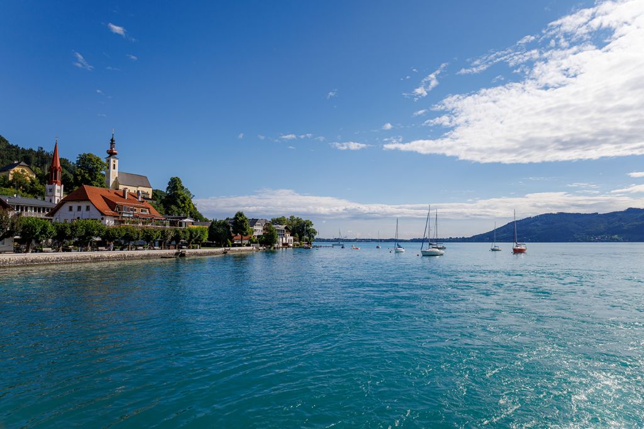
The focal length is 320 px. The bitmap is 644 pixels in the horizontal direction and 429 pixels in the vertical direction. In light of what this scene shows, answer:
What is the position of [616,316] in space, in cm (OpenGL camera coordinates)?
(2075, -717, -2280)

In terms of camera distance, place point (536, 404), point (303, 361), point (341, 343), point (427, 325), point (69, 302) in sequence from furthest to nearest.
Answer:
point (69, 302), point (427, 325), point (341, 343), point (303, 361), point (536, 404)

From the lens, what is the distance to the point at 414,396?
37.0 feet

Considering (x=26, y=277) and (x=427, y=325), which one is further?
(x=26, y=277)

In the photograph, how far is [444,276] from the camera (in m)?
48.2

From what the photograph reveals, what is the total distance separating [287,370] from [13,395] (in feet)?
30.2

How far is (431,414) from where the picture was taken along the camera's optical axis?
10.2 meters

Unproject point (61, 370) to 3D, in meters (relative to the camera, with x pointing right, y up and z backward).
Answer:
(-10.38, -6.21, -12.89)

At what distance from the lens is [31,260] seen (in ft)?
162

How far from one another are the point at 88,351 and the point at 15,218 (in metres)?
52.2

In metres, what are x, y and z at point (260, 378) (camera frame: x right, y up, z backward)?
(-2.36, -6.33, -12.42)

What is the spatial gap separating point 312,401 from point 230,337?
8.12m

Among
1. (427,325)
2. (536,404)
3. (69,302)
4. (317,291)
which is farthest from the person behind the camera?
(317,291)

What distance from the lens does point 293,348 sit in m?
15.9

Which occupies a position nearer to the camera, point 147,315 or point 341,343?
point 341,343

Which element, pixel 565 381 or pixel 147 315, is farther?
pixel 147 315

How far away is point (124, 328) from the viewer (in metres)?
18.6

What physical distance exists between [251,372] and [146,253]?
67.9 metres

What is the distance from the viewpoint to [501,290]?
34125mm

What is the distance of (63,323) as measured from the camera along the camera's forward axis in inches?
761

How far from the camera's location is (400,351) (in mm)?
15562

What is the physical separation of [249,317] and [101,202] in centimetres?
7671

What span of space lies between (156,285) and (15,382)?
78.1ft
